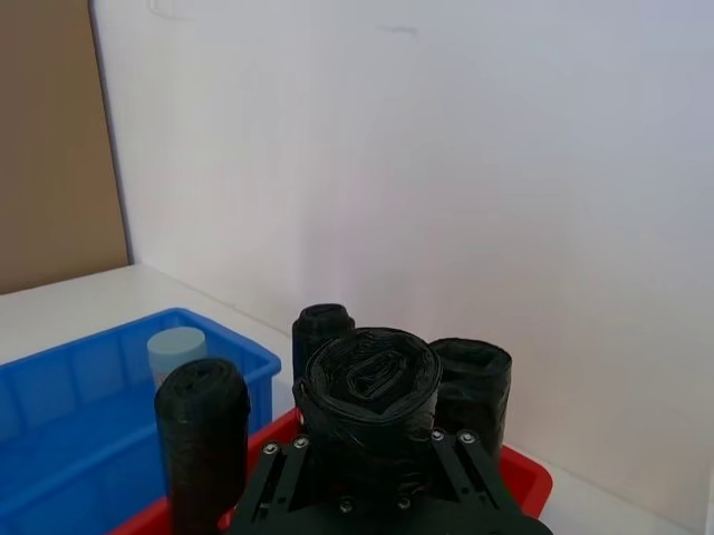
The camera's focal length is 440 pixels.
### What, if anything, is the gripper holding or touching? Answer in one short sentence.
The gripper appears to be holding a black roll that looks like rolled plastic bags.

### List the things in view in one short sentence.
There are four black rolls, a blue bin, a red bin, an object with a pale blue-grey top, a black gripper, a white surface, a white wall and a brown panel.

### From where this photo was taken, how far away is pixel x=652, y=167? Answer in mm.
284

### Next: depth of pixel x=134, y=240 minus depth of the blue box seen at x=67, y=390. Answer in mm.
392

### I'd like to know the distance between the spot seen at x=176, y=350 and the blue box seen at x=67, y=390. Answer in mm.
127

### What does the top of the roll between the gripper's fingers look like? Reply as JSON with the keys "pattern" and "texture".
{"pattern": "spiral of wound layers", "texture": "wrinkled"}

